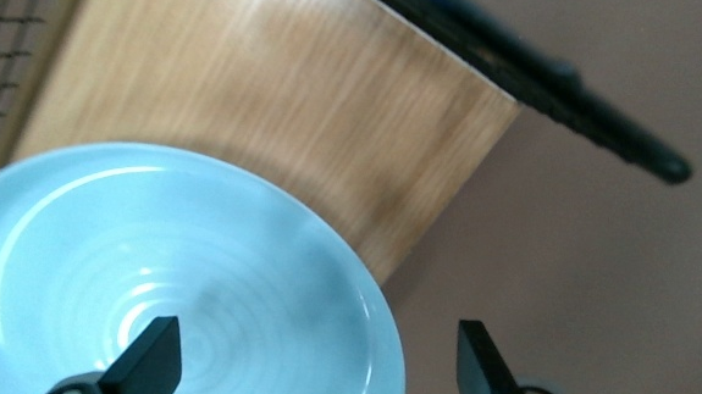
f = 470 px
gripper tip distance to the light blue plate at [89, 240] (millimeters):
94
